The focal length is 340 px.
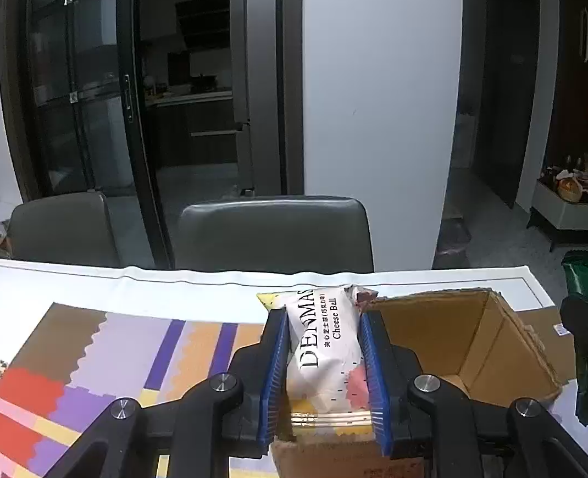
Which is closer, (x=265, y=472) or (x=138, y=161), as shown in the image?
(x=265, y=472)

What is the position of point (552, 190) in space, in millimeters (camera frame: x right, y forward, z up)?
(1748, 1799, 327)

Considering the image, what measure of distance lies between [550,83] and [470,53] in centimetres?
130.6

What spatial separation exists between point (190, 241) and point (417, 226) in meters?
1.07

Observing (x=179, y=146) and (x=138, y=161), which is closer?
(x=138, y=161)

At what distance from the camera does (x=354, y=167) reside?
4.250 ft

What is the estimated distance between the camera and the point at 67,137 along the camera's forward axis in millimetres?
1397

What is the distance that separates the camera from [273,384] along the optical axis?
81 millimetres

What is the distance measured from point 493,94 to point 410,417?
136.83 inches

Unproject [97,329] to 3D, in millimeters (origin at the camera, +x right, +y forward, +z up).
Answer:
(-338, 493, -153)

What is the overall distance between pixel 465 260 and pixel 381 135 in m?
1.07

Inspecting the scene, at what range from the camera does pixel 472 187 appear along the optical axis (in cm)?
282.2

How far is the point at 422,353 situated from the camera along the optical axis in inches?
13.89

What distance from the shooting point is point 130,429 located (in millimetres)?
59

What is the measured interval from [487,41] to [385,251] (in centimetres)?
271.9

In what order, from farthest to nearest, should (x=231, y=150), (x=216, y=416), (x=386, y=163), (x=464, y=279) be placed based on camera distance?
(x=231, y=150) → (x=386, y=163) → (x=464, y=279) → (x=216, y=416)

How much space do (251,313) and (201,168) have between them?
3045 mm

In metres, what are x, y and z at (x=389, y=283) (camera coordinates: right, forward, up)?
(0.168, 0.579, -0.079)

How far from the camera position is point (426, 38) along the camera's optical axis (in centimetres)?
101.4

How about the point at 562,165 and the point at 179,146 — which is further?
the point at 179,146

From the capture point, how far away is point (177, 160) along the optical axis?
3.33 m

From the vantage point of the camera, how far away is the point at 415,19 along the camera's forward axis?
980 mm

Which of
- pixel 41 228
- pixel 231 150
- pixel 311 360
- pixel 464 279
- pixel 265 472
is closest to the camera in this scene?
pixel 311 360
